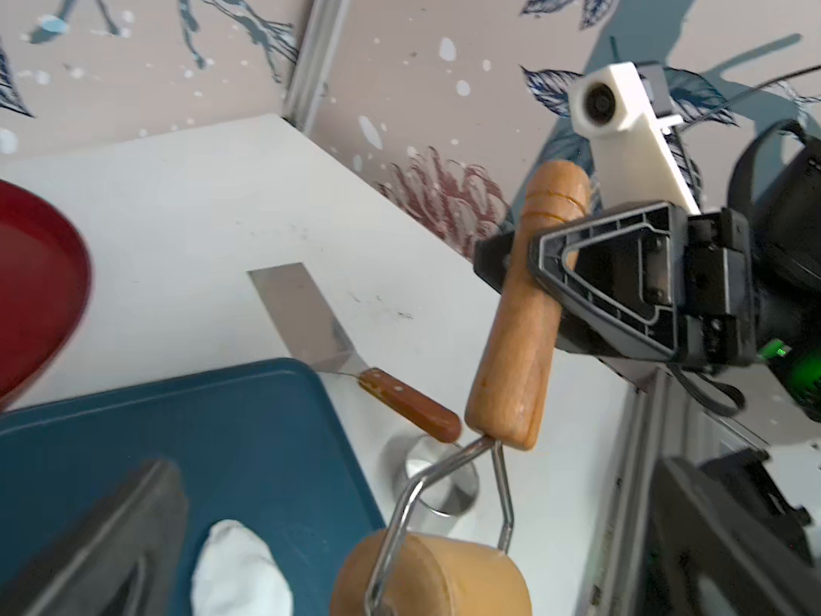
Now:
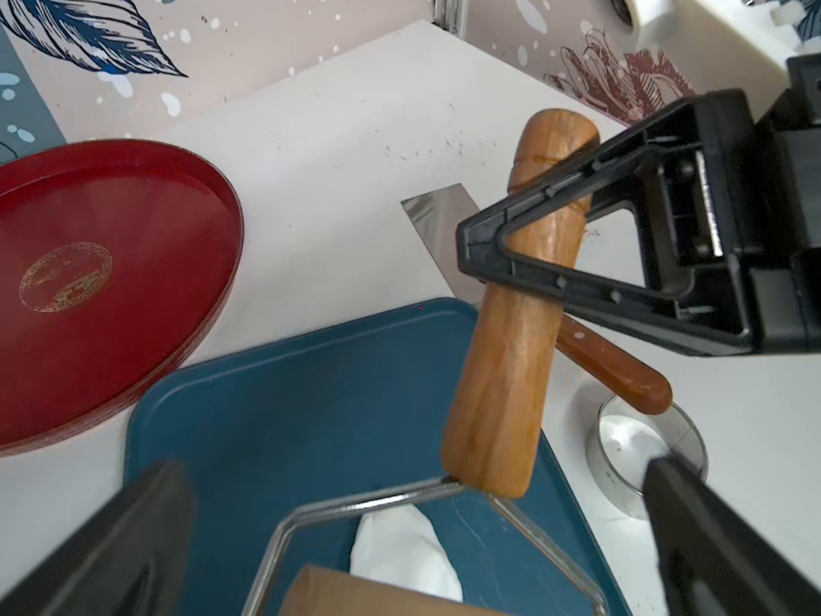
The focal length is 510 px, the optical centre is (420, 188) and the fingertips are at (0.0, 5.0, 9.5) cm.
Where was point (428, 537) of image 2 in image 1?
[264, 555]
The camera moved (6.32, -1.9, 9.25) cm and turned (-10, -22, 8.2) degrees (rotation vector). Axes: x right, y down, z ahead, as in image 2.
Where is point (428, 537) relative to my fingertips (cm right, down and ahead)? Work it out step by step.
Same point in image 1: (264, 555)
Lens distortion: small
Without the rotation = (264, 555) rotated by (10, 22, -8.2) degrees = (511, 430)
Shift in y = 430 - 537 = -107 px
Pixels from centre = 430 - 188 = 242 px
Depth = (focal length * move down - pixels from centre * move ahead) / shift = (510 * (-1.9) - 242 * 9.25) / (-107) = (-969 - 2238.5) / (-107) = -3207.5 / (-107) = 30.0 cm
Right of the camera ≈ 0.5 cm
Down from the camera ≈ 19.3 cm
Offset = (right, down, depth) - fingertips = (0.5, 19.3, 30.0) - (0.0, 5.0, 9.5) = (0.5, 14.3, 20.5) cm
Between the fingers? no
